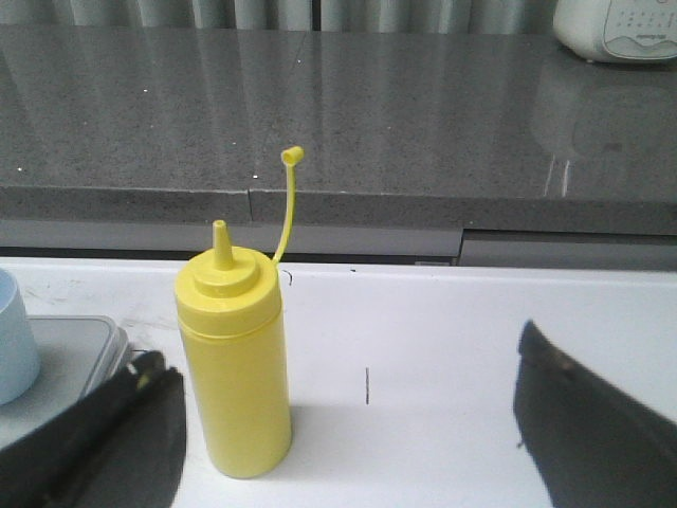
Q1. Camera distance of the point at <489, 270>? In millimetres, please. Answer in a sentence.
A1. In this image, the depth of the point at <489, 270> is roughly 569 mm.

Q2. Find how much deeper the point at <650, 73> is than the point at <208, 206> in this image. In millimetres, please. Answer in a sentence.
A2. Along the optical axis, the point at <650, 73> is offset behind the point at <208, 206> by 276 mm.

Q3. depth from camera for the point at <286, 455>
In millimetres, please. Answer in a sentence.
A3. The picture puts the point at <286, 455> at a depth of 391 mm.

Q4. I want to know how far the point at <63, 364> is from the camera. In millimetres, please. Answer in a sentence.
A4. Seen from the camera, the point at <63, 364> lies at a depth of 416 mm.

Q5. What distance is there between the point at <101, 35> and the point at <650, 73>? In millimetres, please. Answer in a sentence.
A5. The distance of the point at <101, 35> from the point at <650, 73> is about 947 mm.

Q6. If you stretched a string from the point at <208, 206> straight to the point at <286, 455>, how long would it be? In millimetres, please. Answer in a sentence.
A6. The point at <208, 206> and the point at <286, 455> are 262 mm apart.

